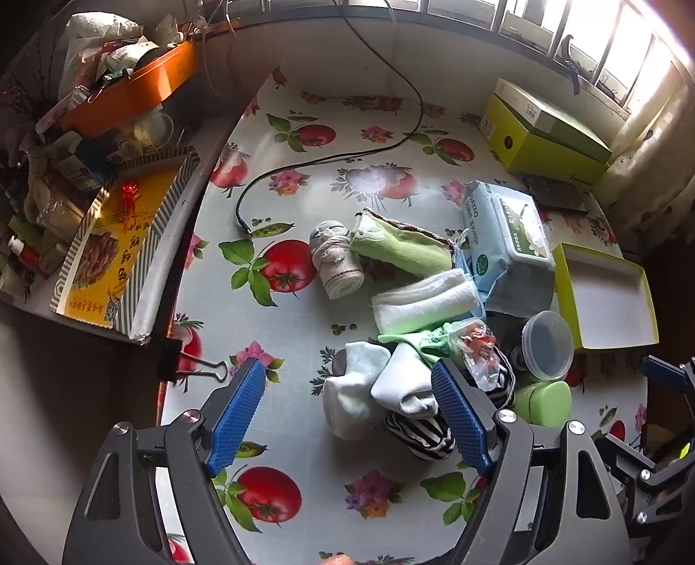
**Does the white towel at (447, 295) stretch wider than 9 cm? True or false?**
false

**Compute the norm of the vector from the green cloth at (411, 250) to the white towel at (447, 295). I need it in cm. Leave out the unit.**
5.8

